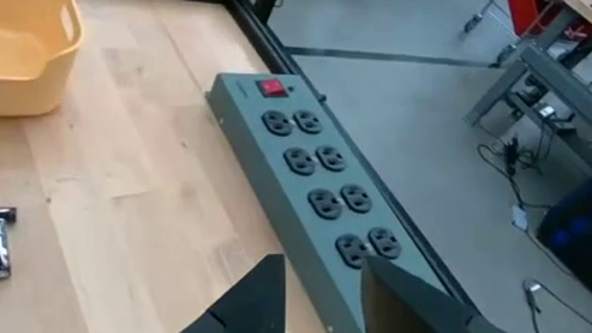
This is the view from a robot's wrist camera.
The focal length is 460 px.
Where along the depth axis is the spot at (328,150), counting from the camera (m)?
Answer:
Approx. 0.461 metres
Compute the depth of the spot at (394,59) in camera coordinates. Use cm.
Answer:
Approx. 293.8 centimetres
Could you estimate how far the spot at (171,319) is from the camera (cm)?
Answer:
Approx. 31.9 centimetres
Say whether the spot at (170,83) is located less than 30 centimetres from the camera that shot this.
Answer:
No
